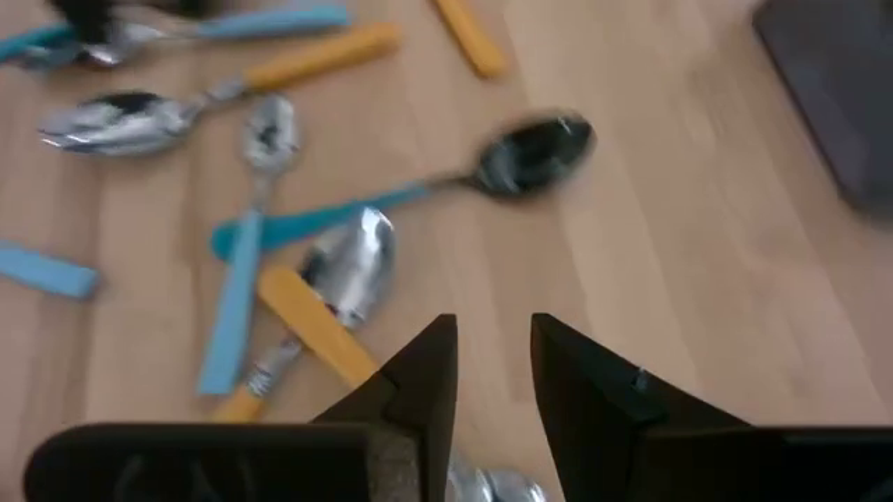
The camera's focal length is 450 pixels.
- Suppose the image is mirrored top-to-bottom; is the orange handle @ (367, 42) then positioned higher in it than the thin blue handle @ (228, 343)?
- No.
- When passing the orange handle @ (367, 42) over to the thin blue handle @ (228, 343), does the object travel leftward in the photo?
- Yes.
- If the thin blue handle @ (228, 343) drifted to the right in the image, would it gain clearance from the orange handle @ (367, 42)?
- No.
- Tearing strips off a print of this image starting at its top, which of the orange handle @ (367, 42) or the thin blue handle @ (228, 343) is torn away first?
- The orange handle.
